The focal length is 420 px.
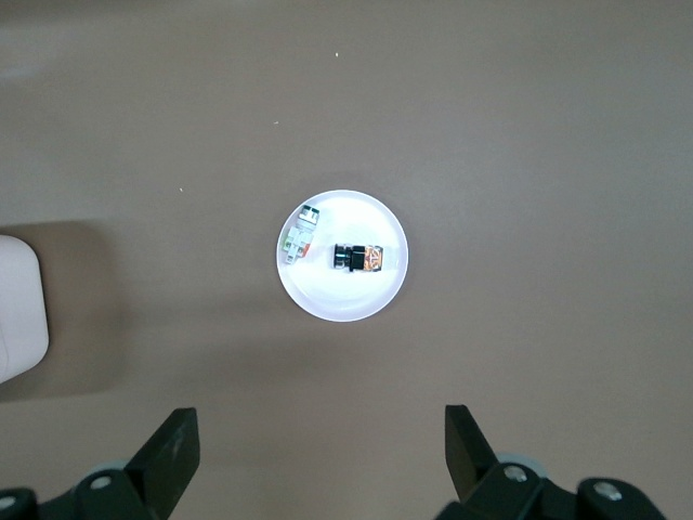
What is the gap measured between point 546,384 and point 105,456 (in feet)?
2.184

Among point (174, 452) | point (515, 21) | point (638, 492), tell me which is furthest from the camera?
point (515, 21)

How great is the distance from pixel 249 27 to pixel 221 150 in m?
0.177

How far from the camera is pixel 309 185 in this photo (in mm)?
601

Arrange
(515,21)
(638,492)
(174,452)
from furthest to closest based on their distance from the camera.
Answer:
1. (515,21)
2. (174,452)
3. (638,492)

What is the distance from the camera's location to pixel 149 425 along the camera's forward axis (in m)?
0.621

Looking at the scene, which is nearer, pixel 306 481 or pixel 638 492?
pixel 638 492

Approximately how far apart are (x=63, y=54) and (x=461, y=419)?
729mm

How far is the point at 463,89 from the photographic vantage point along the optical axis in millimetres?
590

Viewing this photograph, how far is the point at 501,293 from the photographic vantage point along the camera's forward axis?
0.604 metres

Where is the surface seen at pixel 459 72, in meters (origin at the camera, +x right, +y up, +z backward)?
(0.156, 0.268, -0.589)

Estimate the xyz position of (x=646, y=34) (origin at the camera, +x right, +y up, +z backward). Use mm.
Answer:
(418, 319, -583)

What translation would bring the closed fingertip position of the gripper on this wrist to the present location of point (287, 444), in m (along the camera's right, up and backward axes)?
(-0.081, -0.212, -0.456)

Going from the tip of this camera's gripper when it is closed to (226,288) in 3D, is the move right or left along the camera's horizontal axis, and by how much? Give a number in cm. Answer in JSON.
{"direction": "left", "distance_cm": 16.7}

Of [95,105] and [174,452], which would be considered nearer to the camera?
[174,452]

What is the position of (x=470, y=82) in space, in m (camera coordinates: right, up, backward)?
(0.172, 0.253, -0.589)

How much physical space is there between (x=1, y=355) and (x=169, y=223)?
25.6 cm

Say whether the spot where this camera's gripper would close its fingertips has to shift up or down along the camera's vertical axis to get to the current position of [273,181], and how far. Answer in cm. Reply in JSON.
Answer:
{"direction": "up", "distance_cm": 17.5}

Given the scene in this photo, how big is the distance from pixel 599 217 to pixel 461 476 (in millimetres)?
586

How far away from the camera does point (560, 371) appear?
1.997 ft

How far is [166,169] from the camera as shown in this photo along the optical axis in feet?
1.973

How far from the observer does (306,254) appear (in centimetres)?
60.2

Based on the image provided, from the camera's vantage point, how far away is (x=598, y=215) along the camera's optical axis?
59.6 centimetres

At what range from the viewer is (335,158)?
23.53 inches

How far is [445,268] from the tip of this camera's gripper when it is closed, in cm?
46.8

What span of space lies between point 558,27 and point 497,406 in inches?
21.60

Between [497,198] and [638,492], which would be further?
[497,198]
